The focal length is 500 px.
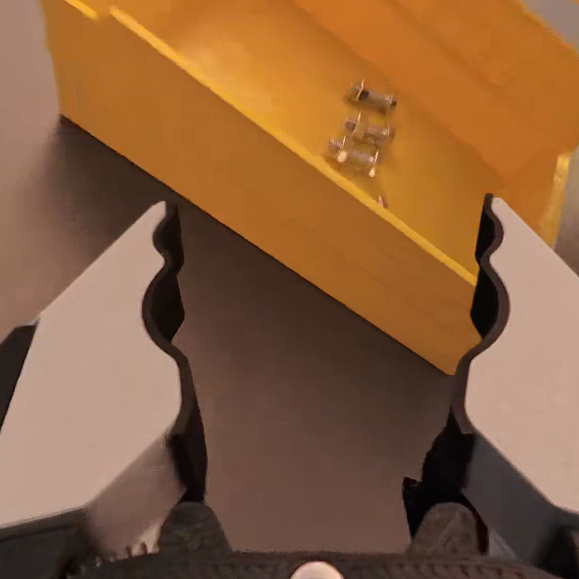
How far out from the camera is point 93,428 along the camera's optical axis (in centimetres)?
7.6

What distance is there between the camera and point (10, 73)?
0.26 meters

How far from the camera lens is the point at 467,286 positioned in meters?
0.21

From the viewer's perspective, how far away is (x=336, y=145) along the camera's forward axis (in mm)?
310

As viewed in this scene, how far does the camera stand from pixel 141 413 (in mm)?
78

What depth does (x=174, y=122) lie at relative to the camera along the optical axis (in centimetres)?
21.1

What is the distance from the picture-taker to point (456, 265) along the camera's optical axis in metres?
0.21

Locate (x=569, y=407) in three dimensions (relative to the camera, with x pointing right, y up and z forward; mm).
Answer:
(41, -17, 72)

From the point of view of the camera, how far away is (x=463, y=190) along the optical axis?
1.193ft

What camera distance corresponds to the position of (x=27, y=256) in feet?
0.78
